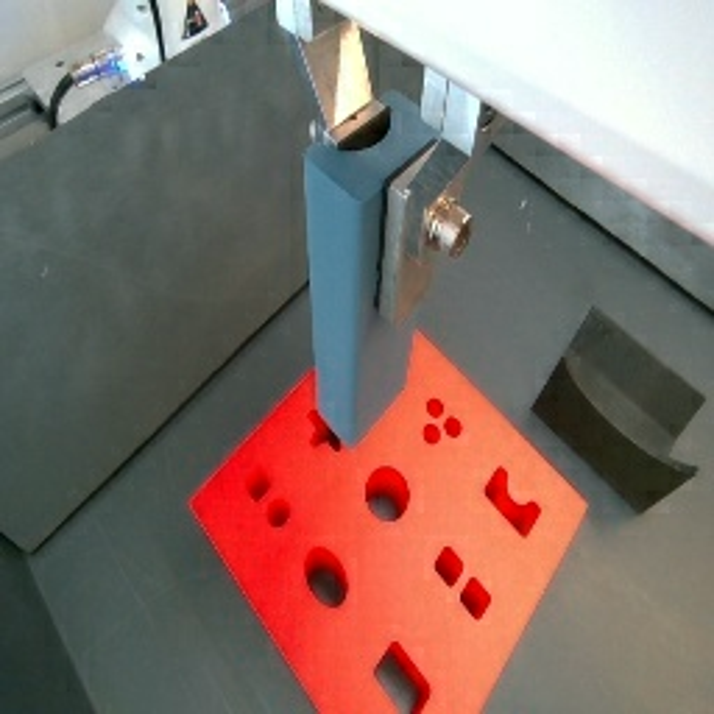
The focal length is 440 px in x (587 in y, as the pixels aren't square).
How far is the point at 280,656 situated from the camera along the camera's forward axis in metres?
0.345

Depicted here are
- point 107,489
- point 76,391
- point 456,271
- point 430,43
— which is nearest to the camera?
point 430,43

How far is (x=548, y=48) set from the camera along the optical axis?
0.063 metres

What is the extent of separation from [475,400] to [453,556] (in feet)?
0.349

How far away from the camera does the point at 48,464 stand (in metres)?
0.356

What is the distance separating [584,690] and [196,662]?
1.007 feet

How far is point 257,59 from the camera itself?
42.1 centimetres

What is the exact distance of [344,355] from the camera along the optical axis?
162 millimetres

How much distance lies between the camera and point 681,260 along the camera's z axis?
0.507 meters

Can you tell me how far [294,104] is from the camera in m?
0.448

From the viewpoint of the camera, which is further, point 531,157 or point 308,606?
point 531,157

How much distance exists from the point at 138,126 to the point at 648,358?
0.498 m

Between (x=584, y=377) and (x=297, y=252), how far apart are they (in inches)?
12.66

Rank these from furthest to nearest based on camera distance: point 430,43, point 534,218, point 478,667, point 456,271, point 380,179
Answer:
point 534,218, point 456,271, point 478,667, point 380,179, point 430,43

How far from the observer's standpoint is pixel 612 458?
1.294 ft

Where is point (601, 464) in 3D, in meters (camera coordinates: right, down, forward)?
(0.238, 0.074, 0.409)

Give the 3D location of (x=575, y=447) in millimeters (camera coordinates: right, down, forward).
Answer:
(221, 64, 422)

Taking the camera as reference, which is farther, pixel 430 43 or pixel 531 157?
pixel 531 157

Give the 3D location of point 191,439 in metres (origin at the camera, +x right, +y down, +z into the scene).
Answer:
(-0.151, 0.057, 0.418)

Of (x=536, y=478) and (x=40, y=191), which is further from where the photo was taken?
(x=536, y=478)

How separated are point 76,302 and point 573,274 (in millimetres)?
518

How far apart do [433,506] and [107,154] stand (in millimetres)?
333

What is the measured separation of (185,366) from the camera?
41.9 cm
